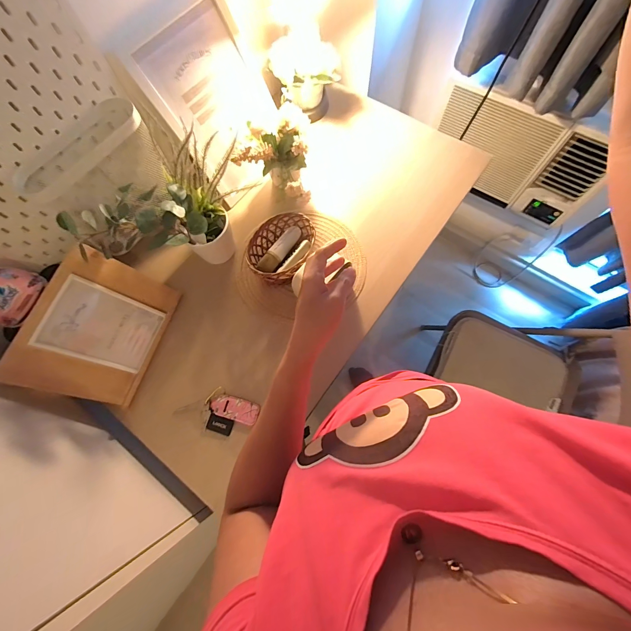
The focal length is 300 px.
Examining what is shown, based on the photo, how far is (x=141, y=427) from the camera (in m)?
0.575

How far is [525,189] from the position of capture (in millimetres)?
996

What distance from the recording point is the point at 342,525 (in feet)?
0.708

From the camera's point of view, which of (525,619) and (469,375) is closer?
(525,619)

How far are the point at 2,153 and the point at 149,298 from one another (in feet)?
0.972

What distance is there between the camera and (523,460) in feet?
0.648

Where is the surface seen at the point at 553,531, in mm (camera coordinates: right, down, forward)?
(128, 116, 161)

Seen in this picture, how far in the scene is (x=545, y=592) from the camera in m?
0.145

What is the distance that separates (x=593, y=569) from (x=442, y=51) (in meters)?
1.211

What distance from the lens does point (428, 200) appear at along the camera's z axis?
712mm

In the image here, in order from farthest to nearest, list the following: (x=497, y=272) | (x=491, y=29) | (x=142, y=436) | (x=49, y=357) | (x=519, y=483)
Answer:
(x=497, y=272) > (x=491, y=29) > (x=142, y=436) > (x=49, y=357) > (x=519, y=483)

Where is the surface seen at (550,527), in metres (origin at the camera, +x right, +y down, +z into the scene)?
(0.128, 0.115, 0.163)

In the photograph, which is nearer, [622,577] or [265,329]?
[622,577]

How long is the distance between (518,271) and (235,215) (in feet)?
3.995

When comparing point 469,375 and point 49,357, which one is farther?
point 469,375

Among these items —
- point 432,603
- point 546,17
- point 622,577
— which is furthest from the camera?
point 546,17

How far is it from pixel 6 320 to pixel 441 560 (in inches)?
27.35

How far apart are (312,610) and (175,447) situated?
0.471 meters

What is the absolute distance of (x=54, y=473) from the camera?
1.390 feet

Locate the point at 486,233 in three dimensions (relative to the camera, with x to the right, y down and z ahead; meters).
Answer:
(0.745, -0.358, 1.303)

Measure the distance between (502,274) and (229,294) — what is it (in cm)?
124.9

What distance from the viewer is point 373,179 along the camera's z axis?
29.99 inches

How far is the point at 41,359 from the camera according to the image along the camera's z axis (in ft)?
1.596
